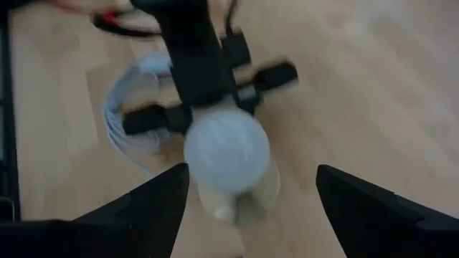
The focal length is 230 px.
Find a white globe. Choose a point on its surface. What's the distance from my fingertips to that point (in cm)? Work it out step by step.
Where the fingertips would meet: pixel (253, 170), depth ≈ 10.9 cm
White globe: pixel (226, 143), depth ≈ 15.6 cm
Forward = object depth - fingertip depth = 15.6 - 10.9 = 4.7 cm
Right of the fingertips ≈ -1.3 cm
Down from the fingertips ≈ -1.0 cm
Straight-line distance = √(forward² + right² + down²) = √(4.7² + (-1.3)² + (-1.0)²) = 5.0 cm
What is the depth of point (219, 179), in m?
0.16
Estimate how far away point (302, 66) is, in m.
0.34
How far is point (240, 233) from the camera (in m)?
0.26
